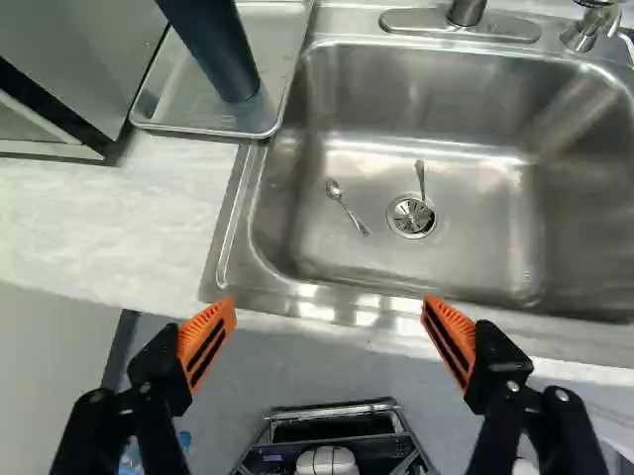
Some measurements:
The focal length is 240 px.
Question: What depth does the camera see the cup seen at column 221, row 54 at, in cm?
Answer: 28.8

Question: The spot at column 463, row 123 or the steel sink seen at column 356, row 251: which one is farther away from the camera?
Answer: spot at column 463, row 123

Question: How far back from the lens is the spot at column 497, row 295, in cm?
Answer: 37.9

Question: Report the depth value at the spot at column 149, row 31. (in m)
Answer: 0.347

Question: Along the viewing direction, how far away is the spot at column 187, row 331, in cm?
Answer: 13.4

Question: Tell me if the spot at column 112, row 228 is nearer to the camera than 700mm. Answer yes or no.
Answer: Yes

